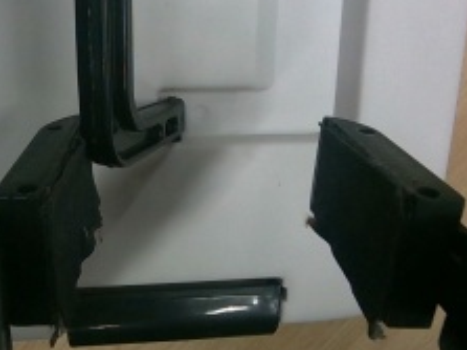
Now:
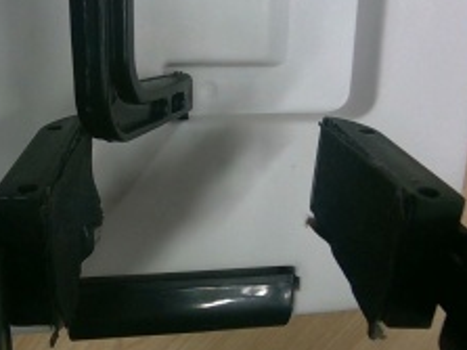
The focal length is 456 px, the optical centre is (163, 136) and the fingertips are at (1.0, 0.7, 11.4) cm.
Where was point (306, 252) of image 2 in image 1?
[294, 263]
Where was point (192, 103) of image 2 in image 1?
[184, 125]
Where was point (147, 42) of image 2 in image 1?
[143, 72]
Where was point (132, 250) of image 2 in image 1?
[130, 261]
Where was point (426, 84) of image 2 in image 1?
[405, 105]
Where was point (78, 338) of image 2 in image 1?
[77, 344]
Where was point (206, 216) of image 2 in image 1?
[199, 230]
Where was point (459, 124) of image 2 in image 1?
[438, 143]
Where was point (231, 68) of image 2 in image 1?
[221, 93]
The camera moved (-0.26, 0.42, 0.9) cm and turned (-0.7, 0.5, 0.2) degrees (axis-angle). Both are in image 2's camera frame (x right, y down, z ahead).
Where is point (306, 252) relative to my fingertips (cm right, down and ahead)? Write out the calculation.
Same point in image 1: (294, 263)
Lens distortion: small
Without the rotation = (294, 263) rotated by (0.7, -0.5, -0.2) degrees = (290, 256)
Disparity in x = 290 - 306 = -16 px
Pixels from centre = 290 - 163 = 127 px
Depth = (focal length × move right - pixels from centre × move ahead) / disparity = (456 × (-0.26) - 127 × 0.9) / (-16) = (-118.56 - 114.3) / (-16) = -232.86 / (-16) = 14.6 cm
Right of the camera = (x - centre x) × depth / focal length = (306 - 163) × 14.6 / 456 = 4.6 cm
Down from the camera = (y - centre y) × depth / focal length = (252 - 136) × 14.6 / 456 = 3.7 cm
From the fingertips = (right, down, depth) - fingertips = (4.6, 3.7, 14.6) - (1.0, 0.7, 11.4) = (3.6, 3.0, 3.2) cm
Would the fingertips close on that exact spot? no
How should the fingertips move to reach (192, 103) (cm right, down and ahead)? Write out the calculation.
Same point in image 1: (184, 125)
Lens distortion: small
Without the rotation = (184, 125) rotated by (0.7, -0.5, -0.2) degrees = (180, 119)
Disparity in y = 119 - 103 = 16 px
Pixels from centre = 119 - 136 = -17 px
Depth = (focal length × move down - pixels from centre × move ahead) / disparity = (456 × 0.42 - (-17) × 0.9) / 16 = (191.52 - (-15.3)) / 16 = 206.82 / 16 = 12.9 cm
Right of the camera = (x - centre x) × depth / focal length = (192 - 163) × 12.9 / 456 = 0.8 cm
Down from the camera = (y - centre y) × depth / focal length = (103 - 136) × 12.9 / 456 = -0.9 cm
From the fingertips = (right, down, depth) - fingertips = (0.8, -0.9, 12.9) - (1.0, 0.7, 11.4) = (-0.2, -1.6, 1.5) cm
Would the fingertips close on that exact spot? no
